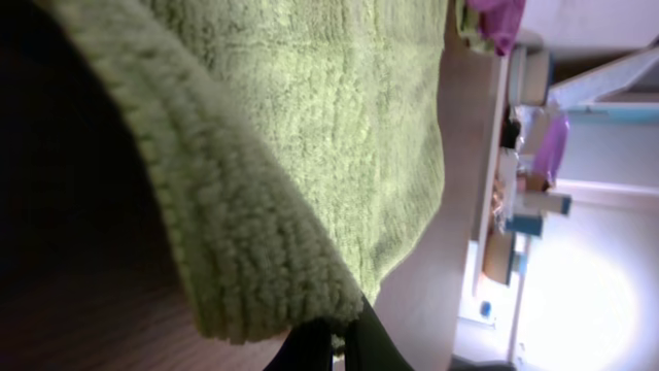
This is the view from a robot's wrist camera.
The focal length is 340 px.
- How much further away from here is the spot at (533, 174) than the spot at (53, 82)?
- 148.9 cm
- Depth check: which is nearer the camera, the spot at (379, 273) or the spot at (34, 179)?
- the spot at (34, 179)
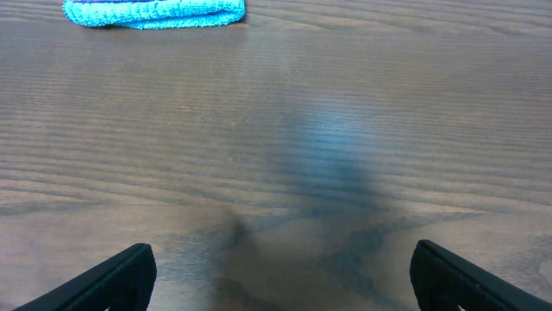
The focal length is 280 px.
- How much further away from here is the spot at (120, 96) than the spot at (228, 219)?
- 4.8 cm
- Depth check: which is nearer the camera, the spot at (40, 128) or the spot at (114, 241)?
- the spot at (114, 241)
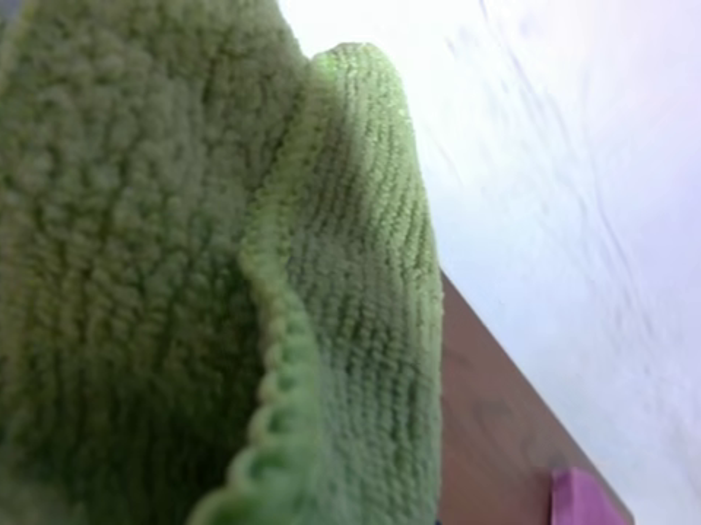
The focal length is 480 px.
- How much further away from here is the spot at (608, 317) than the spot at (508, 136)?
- 14.7 cm
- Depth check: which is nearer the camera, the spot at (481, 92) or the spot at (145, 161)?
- the spot at (145, 161)
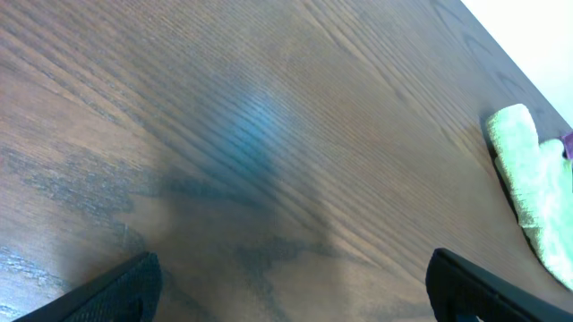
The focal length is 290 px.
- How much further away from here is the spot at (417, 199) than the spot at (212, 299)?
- 12.0 cm
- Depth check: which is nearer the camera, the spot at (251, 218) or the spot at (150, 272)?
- the spot at (150, 272)
